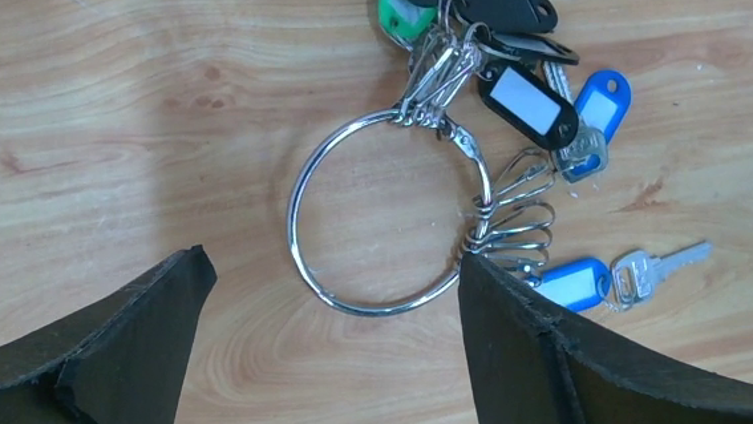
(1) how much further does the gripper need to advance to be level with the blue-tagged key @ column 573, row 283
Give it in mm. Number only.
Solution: 46
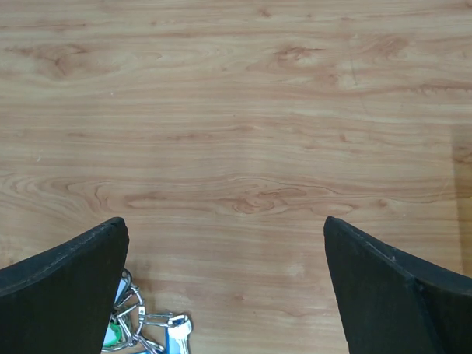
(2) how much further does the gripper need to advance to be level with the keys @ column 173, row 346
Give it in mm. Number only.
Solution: 10
